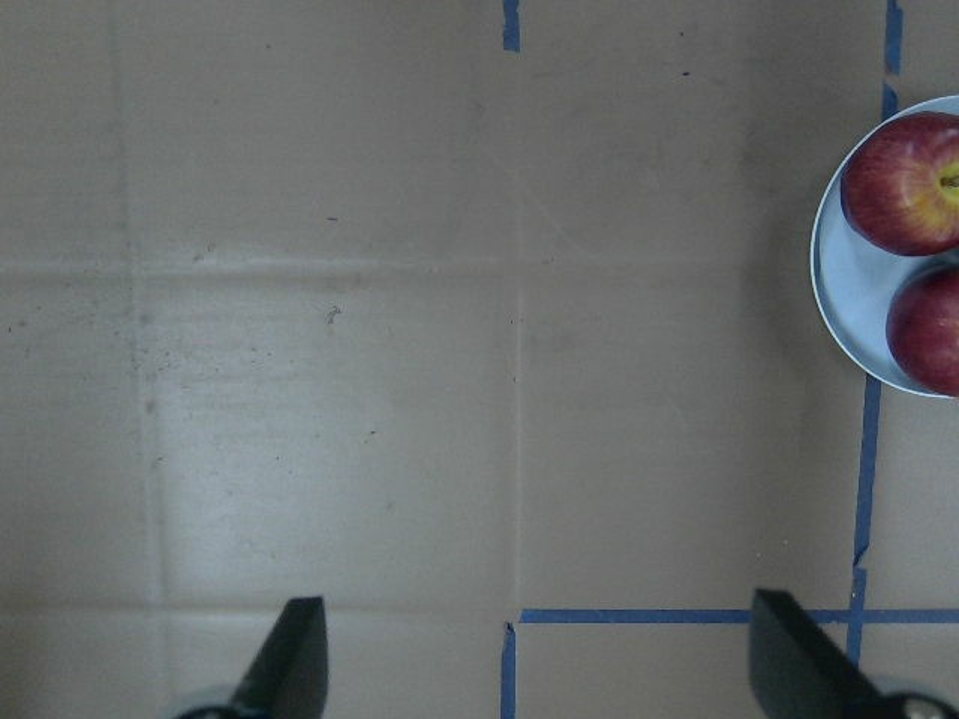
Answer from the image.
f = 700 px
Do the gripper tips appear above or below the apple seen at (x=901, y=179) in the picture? Below.
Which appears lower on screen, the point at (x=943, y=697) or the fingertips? The point at (x=943, y=697).
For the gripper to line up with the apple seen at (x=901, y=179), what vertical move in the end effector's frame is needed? Up: 13.2 centimeters.
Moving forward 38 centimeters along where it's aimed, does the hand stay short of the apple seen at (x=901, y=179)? No.
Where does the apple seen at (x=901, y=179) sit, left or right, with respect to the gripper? Right.
